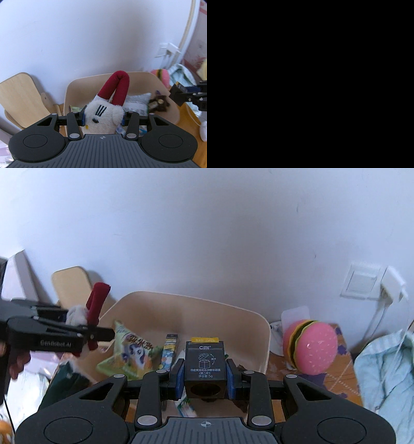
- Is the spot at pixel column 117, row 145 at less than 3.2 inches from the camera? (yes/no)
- Yes.
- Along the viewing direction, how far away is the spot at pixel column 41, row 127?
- 2.1 inches.
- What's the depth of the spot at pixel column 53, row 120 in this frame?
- 2.8 inches.
